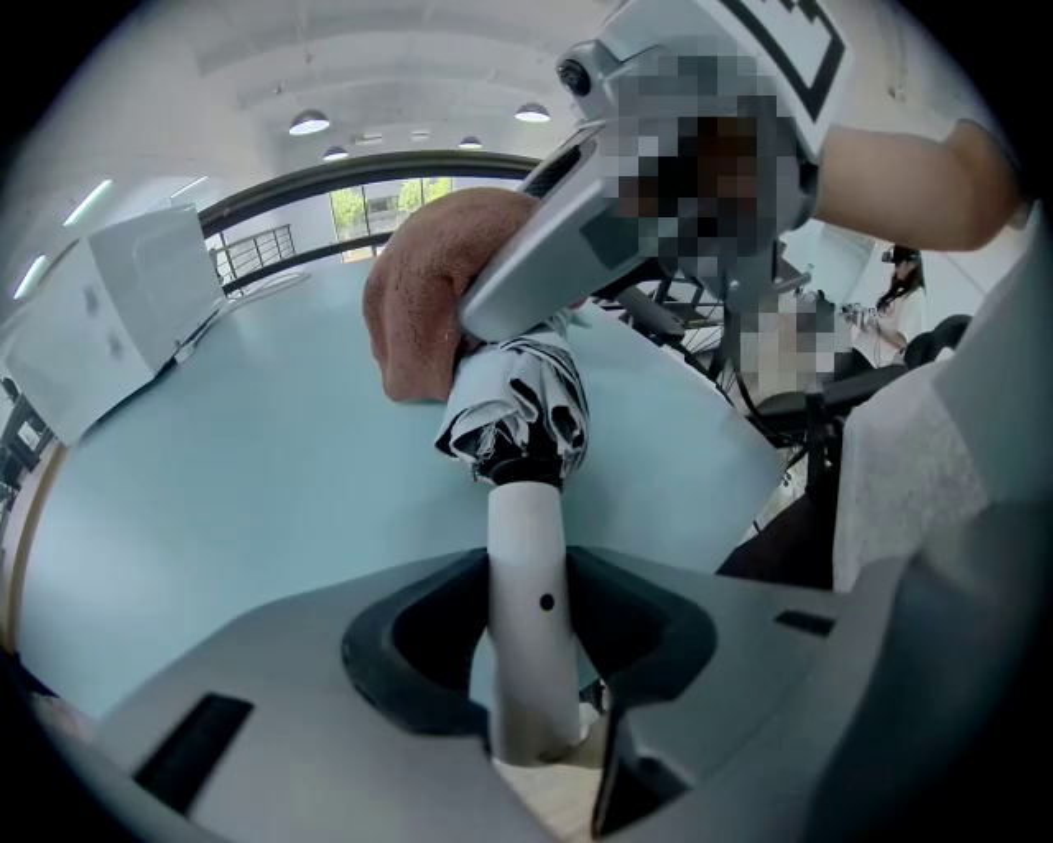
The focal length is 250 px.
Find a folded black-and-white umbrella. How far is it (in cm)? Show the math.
Pixel: (517, 405)
Edge pixels: (509, 480), (516, 339)
Span in the image = sqrt((516 - 509)^2 + (480 - 339)^2) = 141 px
Real span: about 6.0 cm
Distance = focal length * real span / span in the image = 250 * 6.0 / 141 = 10.6 cm
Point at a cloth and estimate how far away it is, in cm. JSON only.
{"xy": [418, 295], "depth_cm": 9.1}
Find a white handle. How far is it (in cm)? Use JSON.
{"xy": [532, 610], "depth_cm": 7.7}
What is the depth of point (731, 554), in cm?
10.9
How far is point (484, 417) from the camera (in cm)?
9.9
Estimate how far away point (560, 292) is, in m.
0.08
